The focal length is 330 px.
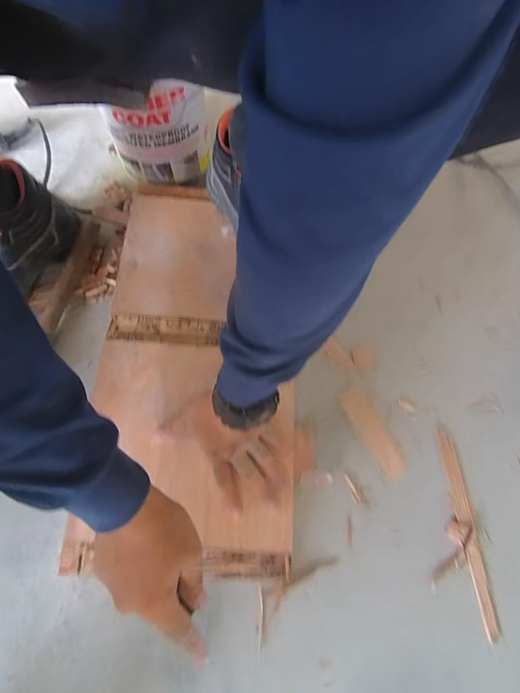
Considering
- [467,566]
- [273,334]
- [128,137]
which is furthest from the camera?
[128,137]

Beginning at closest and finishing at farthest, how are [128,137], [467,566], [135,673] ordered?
[135,673] → [467,566] → [128,137]

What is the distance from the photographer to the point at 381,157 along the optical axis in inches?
5.91

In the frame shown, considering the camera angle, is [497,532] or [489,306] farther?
[489,306]

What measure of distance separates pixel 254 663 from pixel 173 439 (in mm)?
268

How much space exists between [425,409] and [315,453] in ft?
0.57

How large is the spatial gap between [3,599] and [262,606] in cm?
30.6

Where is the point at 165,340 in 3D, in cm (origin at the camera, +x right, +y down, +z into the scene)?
(-13.8, -0.9, 49.0)

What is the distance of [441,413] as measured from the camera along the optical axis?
485 millimetres

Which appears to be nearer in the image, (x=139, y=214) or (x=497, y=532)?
(x=497, y=532)

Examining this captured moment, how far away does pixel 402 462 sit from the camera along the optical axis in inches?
18.13

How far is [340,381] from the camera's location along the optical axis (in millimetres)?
498

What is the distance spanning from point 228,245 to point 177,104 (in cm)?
20.7

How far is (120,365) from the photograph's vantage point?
46.6cm

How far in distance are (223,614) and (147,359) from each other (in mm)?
335

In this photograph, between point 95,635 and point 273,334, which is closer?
point 273,334

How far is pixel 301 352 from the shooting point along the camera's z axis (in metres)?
0.27

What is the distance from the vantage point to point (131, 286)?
0.51 metres

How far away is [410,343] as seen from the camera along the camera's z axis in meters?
0.52

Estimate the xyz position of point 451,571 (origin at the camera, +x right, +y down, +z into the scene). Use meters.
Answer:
(0.240, 0.283, 0.420)

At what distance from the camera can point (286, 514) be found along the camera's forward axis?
0.42 meters

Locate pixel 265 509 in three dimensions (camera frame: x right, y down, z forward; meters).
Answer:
(0.007, 0.201, 0.414)

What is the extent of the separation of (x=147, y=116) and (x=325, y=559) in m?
0.64
